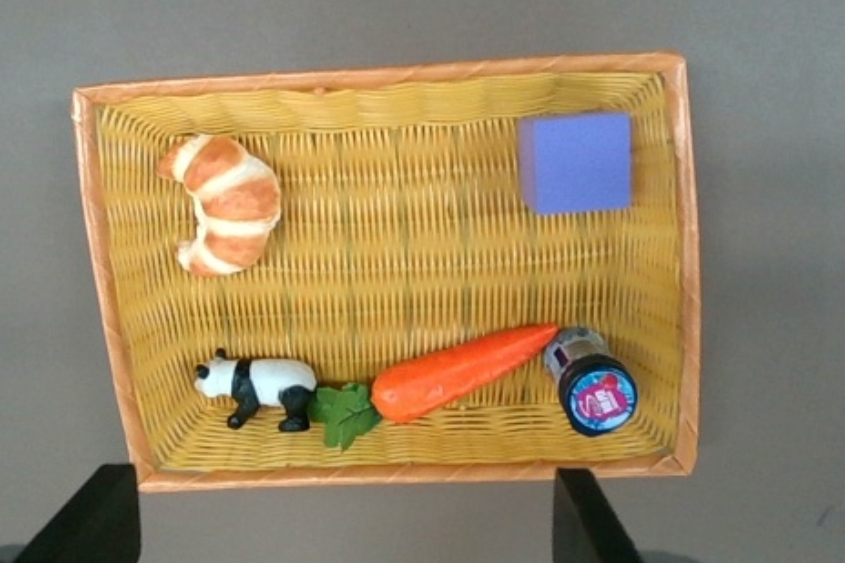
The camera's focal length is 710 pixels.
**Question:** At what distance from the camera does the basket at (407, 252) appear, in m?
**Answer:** 0.52 m.

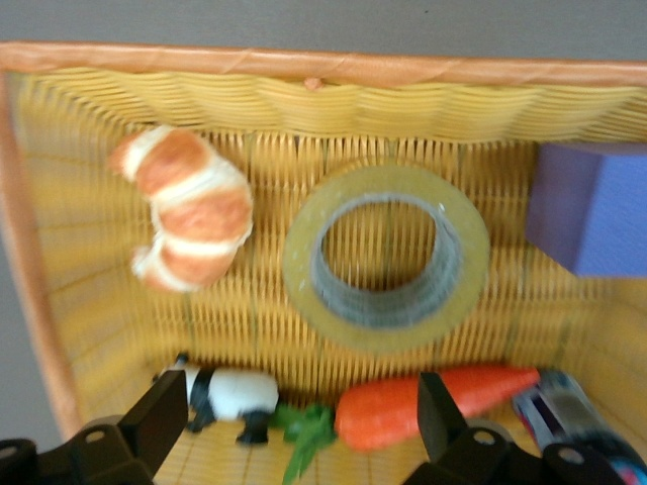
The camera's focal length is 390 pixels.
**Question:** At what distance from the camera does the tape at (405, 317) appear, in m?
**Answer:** 0.23 m.

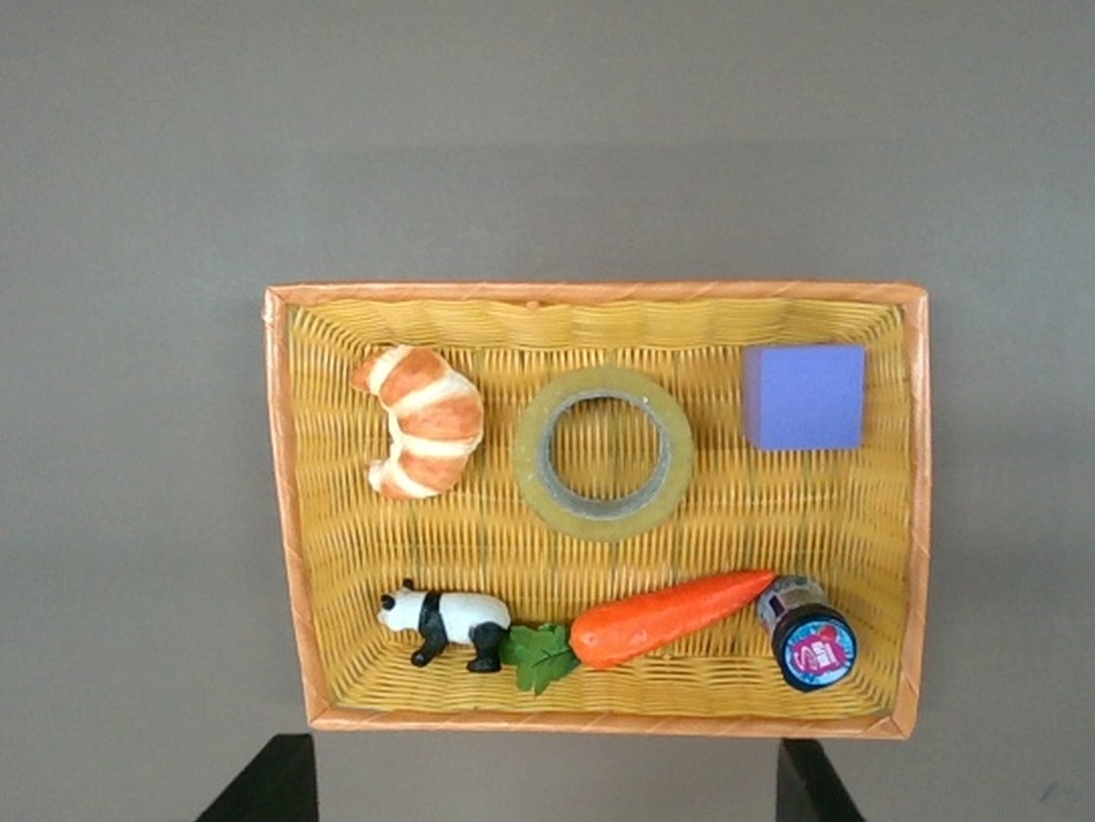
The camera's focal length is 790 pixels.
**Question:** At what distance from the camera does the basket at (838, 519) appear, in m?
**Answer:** 0.53 m.

